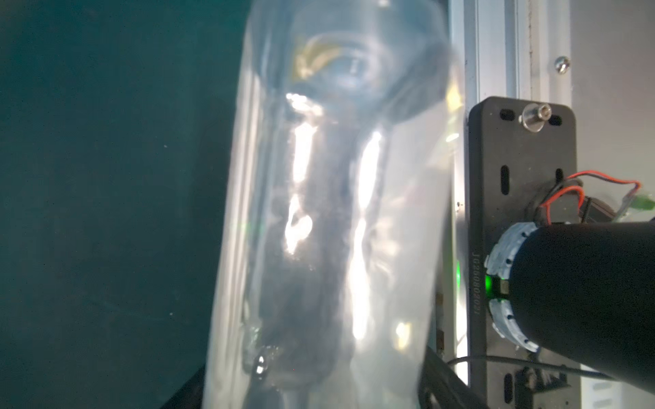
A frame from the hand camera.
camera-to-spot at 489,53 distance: 5.4 inches
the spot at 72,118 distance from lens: 3.9 inches
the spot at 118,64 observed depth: 4.0 inches
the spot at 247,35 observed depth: 4.4 inches
